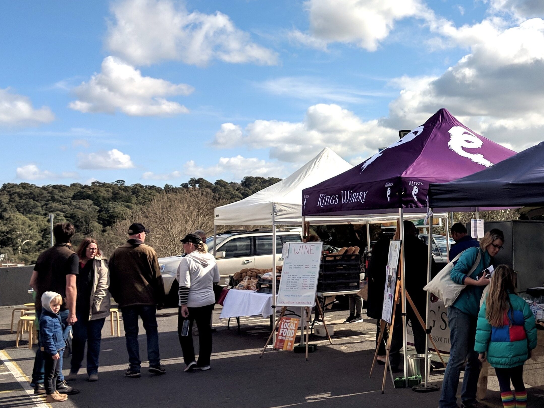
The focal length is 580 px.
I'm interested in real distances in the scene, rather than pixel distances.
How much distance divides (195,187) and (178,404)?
82.3 feet

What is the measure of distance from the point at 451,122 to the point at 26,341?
8216 millimetres

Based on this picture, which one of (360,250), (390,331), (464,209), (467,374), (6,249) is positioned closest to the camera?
(467,374)

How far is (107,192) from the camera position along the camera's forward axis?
52305mm

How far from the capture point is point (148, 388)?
6794 millimetres

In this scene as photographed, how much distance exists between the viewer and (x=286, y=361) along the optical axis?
8.16 m

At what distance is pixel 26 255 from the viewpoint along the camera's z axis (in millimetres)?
38905

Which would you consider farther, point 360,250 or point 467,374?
point 360,250

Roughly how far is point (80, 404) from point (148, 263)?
182 cm

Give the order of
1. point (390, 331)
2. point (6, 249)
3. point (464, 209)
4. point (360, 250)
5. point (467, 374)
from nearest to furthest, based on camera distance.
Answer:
point (467, 374)
point (390, 331)
point (464, 209)
point (360, 250)
point (6, 249)

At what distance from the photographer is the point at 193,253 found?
7562 millimetres

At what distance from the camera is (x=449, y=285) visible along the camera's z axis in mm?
5404

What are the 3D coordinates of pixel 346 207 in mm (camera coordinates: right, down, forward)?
(962, 51, 7489)

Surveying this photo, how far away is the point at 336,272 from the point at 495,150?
10.2ft

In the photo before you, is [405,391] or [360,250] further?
[360,250]

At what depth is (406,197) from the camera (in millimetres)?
6569

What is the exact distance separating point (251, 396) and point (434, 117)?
4.46 metres

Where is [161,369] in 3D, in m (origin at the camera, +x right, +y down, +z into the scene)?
(-1.41, 2.12, 7.44)

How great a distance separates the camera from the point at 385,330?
24.7 feet

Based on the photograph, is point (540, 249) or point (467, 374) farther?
point (540, 249)

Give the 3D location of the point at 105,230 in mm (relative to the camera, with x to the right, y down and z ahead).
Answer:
(-10959, 1750, 38135)

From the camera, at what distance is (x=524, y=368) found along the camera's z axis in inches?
233

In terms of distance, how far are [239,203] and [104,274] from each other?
3798 millimetres
